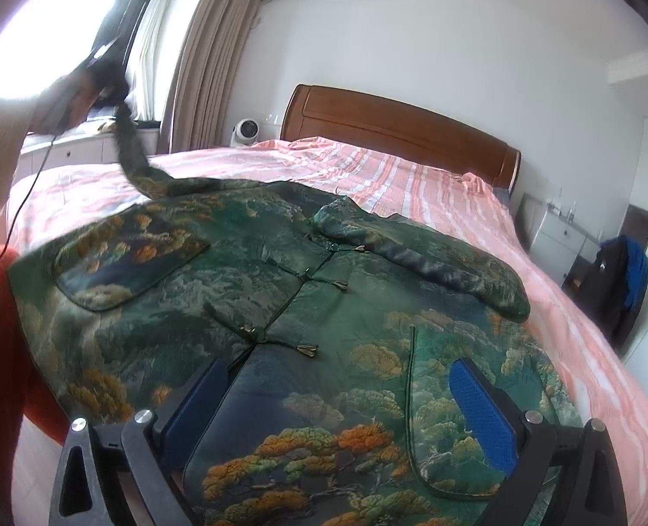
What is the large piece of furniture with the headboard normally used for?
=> Sleeping on
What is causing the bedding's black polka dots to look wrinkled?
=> It has no polka dots; it's pink and white striped.
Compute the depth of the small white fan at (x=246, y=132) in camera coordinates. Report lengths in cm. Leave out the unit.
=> 201.4
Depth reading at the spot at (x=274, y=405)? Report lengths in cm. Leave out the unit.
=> 13.1
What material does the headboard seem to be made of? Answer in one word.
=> Wood
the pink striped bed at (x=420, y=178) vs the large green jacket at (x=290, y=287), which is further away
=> pink striped bed
